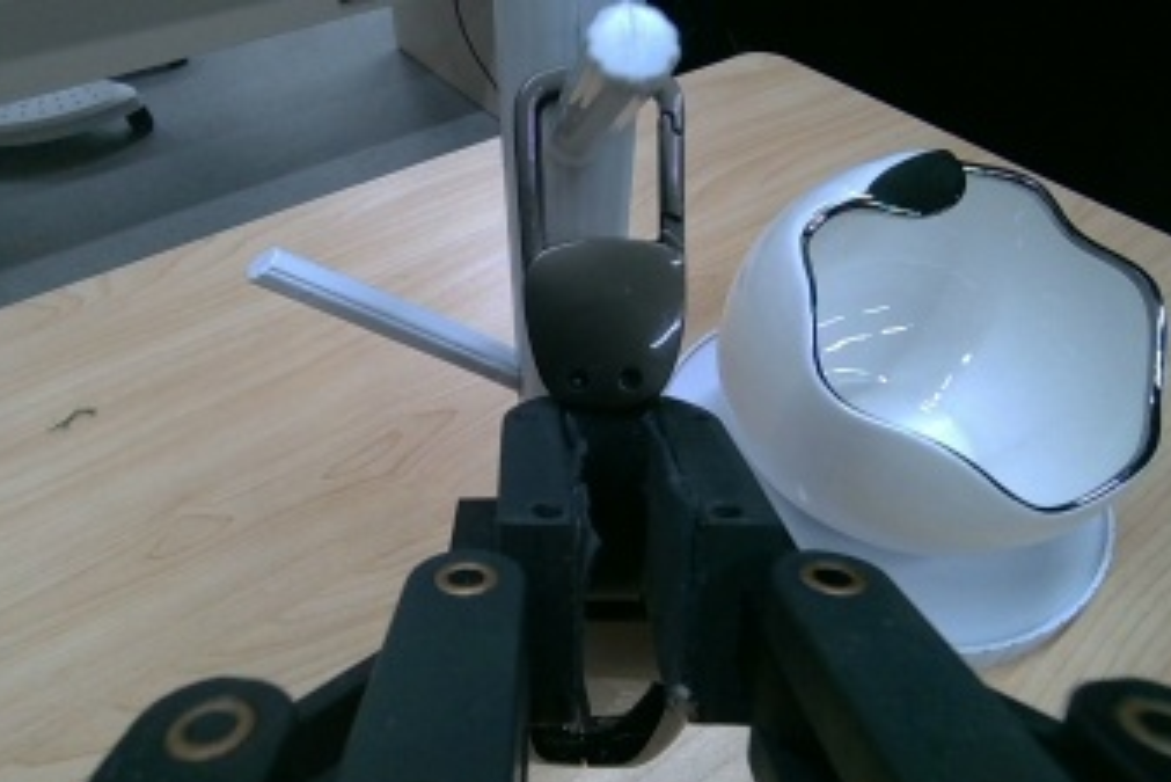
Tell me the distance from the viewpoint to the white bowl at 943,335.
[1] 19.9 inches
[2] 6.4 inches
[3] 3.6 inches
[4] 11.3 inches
4

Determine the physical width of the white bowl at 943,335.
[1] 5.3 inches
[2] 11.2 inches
1

